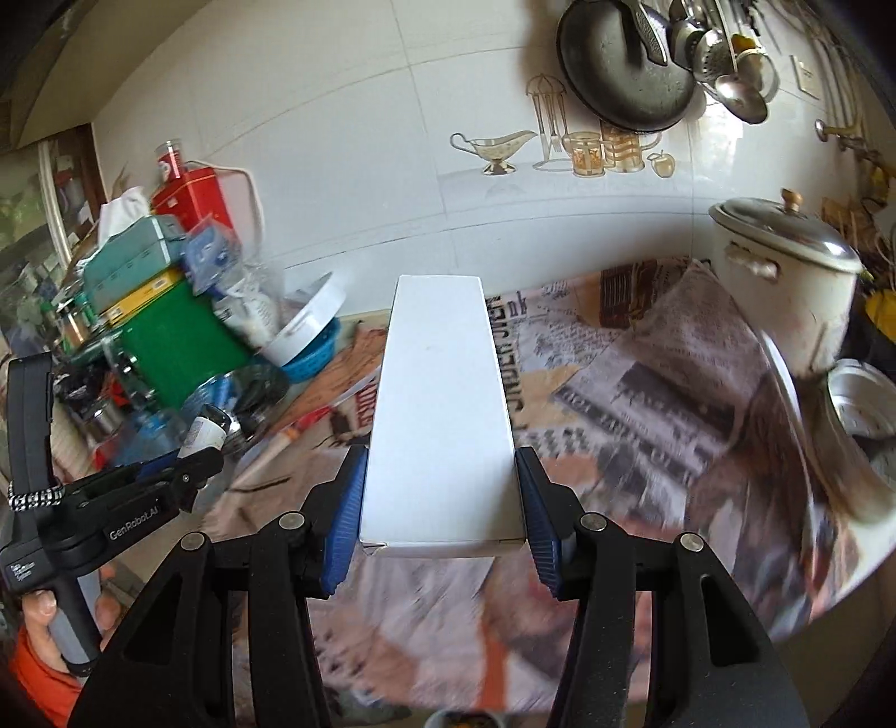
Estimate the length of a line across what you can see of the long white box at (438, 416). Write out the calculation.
Actual span ≈ 5.0 cm
Endpoints: (374, 416), (508, 416)
Span in pixels = 508 - 374 = 134 px
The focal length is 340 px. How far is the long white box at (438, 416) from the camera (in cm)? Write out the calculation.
Distance = focal length × actual span / span in pixels = 340 × 5.0 / 134 = 12.7 cm
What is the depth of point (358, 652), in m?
0.205
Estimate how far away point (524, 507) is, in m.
0.097
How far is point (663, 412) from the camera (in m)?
0.336
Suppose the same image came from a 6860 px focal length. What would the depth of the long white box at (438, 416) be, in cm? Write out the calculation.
Distance = focal length × actual span / span in pixels = 6860 × 5.0 / 134 = 256.0 cm
